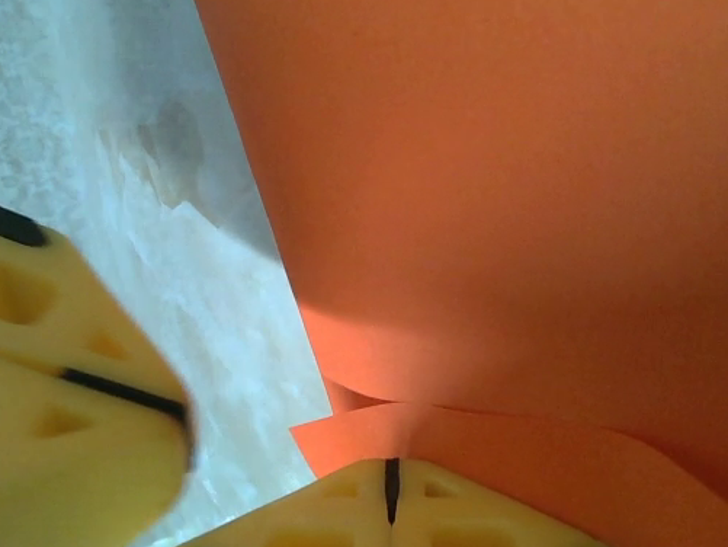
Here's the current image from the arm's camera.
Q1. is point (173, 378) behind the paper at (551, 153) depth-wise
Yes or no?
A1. Yes

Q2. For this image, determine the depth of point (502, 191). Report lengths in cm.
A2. About 6.4 cm

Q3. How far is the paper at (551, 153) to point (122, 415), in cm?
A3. About 5.8 cm

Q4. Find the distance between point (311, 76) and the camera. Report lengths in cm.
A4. About 8.5 cm

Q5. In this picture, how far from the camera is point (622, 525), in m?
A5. About 0.061 m

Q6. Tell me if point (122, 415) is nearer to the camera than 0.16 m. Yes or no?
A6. Yes

